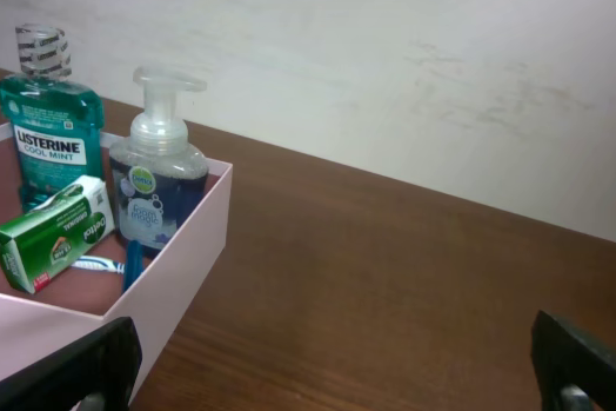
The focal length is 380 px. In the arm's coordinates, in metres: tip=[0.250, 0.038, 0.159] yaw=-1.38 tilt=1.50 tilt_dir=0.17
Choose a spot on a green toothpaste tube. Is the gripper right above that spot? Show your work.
Green toothpaste tube: pixel (37, 244)
Where the gripper would land: below the picture
Error right in the picture ≈ -0.186 m
Error up in the picture ≈ 0.157 m
Picture right, in the arm's axes = (cos(yaw), sin(yaw)) = (cos(-1.38), sin(-1.38)) = (0.190, -0.982)
Picture up, in the arm's axes = (-sin(yaw), cos(yaw)) = (0.982, 0.190)
Move = error right × picture right + error up × picture up = -0.186 × (0.190, -0.982) + 0.157 × (0.982, 0.190) = (0.119, 0.212) m
Goal = tip + move = (0.250, 0.038) + (0.119, 0.212) = (0.369, 0.250) m
Length of the move = √(0.119² + 0.212²) = 0.243 m
Lined up (within 0.02 m)? 0.243 ≥ 0.02, so no
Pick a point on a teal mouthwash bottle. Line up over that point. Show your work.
Teal mouthwash bottle: pixel (52, 108)
Where the gripper would land: below the picture
Error right in the picture ≈ -0.209 m
Error up in the picture ≈ 0.229 m
Picture right, in the arm's axes = (cos(yaw), sin(yaw)) = (cos(-1.38), sin(-1.38)) = (0.190, -0.982)
Picture up, in the arm's axes = (-sin(yaw), cos(yaw)) = (0.982, 0.190)
Move = error right × picture right + error up × picture up = -0.209 × (0.190, -0.982) + 0.229 × (0.982, 0.190) = (0.185, 0.249) m
Goal = tip + move = (0.250, 0.038) + (0.185, 0.249) = (0.435, 0.287) m
Length of the move = √(0.185² + 0.249²) = 0.310 m
Lined up before the move (within 0.02 m)? 0.310 ≥ 0.02, so no
